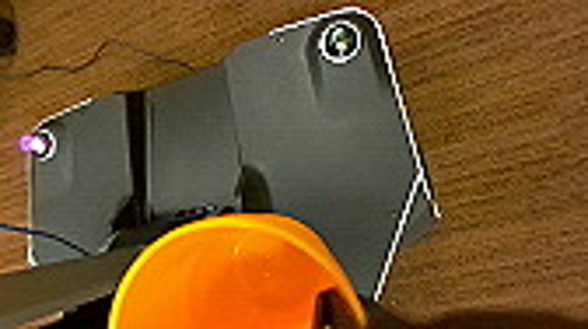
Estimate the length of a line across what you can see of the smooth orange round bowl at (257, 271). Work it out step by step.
True size ≈ 7.4 cm
Edges: (127, 271), (341, 271)
Size in the image = 341 - 127 = 214 px
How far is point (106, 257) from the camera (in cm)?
30.9
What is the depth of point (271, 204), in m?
0.424
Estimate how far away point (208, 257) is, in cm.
14.1
